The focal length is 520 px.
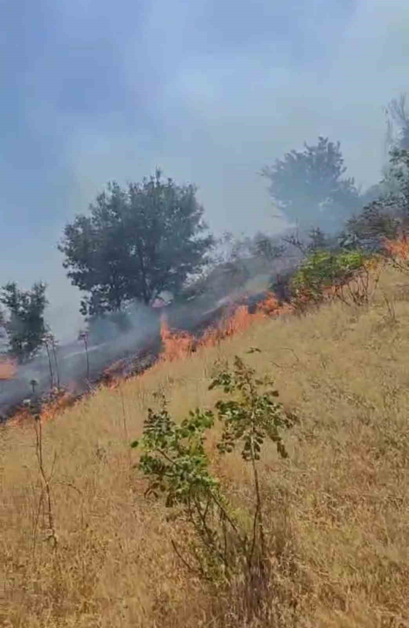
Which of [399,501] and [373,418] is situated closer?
[399,501]

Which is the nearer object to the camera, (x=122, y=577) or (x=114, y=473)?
(x=122, y=577)

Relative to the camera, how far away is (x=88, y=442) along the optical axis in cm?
530

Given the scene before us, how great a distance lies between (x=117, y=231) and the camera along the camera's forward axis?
24.6 metres

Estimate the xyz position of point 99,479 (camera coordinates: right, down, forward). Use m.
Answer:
(-0.83, 1.29, 4.05)

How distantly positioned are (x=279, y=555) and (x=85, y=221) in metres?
24.4

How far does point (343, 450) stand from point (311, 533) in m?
1.08

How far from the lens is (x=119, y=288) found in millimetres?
24109

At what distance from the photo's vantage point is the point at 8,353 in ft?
74.1

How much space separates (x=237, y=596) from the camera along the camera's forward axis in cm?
225

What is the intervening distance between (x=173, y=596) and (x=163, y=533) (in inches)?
24.6

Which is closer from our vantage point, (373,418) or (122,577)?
(122,577)

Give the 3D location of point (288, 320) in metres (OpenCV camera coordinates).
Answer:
(1.52, 0.12, 9.38)

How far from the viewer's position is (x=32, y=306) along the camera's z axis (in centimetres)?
2241

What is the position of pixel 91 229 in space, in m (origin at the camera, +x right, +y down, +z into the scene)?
(-5.45, -4.06, 24.97)

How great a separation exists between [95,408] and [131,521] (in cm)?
395

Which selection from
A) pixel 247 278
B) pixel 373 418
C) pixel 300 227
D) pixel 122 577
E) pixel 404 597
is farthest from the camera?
pixel 300 227

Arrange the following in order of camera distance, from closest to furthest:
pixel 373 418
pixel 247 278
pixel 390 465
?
pixel 390 465 → pixel 373 418 → pixel 247 278

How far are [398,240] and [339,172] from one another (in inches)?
1135

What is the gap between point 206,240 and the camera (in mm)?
26109

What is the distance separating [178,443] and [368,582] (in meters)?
1.03

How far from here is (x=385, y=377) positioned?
15.5 feet

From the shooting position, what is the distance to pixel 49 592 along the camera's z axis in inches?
102
